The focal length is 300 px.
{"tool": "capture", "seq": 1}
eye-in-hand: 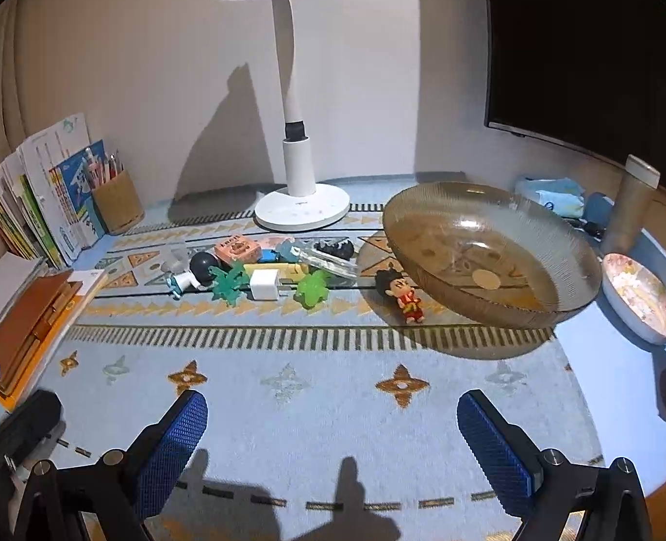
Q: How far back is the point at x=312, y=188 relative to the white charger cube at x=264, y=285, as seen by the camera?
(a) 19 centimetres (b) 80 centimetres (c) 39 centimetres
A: a
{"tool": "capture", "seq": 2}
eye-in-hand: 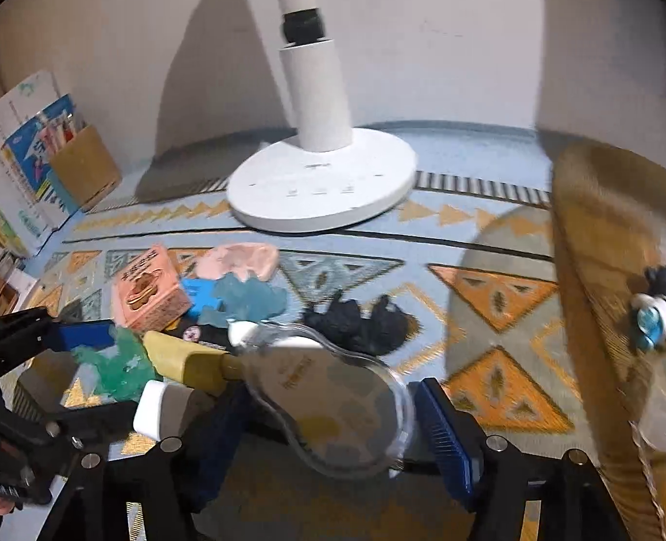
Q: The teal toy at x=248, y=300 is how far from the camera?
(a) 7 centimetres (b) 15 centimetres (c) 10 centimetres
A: b
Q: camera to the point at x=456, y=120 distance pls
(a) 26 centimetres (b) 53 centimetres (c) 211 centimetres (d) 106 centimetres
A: a
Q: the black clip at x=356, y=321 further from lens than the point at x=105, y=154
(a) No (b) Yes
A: a
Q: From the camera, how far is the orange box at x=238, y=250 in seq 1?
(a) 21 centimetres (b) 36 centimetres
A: b
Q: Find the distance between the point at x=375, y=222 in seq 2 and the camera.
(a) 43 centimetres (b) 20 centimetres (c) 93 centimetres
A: b
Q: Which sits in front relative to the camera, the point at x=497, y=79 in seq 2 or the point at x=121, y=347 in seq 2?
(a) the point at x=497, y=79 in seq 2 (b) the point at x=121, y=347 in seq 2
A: b
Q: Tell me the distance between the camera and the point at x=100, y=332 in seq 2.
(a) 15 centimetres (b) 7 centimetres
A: a
